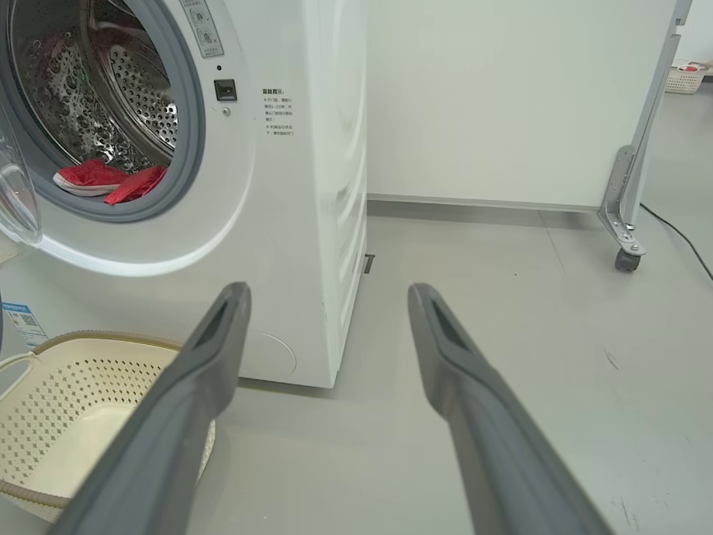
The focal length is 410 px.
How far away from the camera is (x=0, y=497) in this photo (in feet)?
1.494

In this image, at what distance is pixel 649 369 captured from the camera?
0.645m

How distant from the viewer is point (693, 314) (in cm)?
74.7

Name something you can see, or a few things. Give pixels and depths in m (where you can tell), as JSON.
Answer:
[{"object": "perforated steel drum", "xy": [116, 86]}, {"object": "warning label", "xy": [194, 11], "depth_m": 0.334}]

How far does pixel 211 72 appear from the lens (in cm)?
36.2

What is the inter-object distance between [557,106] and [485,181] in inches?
7.89

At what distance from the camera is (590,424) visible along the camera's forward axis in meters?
0.565

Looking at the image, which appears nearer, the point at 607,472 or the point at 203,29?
the point at 203,29

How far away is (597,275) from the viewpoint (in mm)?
846

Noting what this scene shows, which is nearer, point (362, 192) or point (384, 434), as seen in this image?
point (384, 434)

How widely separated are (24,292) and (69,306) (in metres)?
0.078

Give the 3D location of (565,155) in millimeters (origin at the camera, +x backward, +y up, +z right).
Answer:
(-906, 239, 441)

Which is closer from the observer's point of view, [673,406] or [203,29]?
[203,29]

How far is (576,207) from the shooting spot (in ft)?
3.171

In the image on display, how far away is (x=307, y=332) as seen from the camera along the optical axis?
1.720 ft

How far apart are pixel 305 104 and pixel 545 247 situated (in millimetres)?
741

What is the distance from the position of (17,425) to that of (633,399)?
0.812 metres

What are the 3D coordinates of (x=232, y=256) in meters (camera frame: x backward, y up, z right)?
(-0.467, 0.013, -0.146)
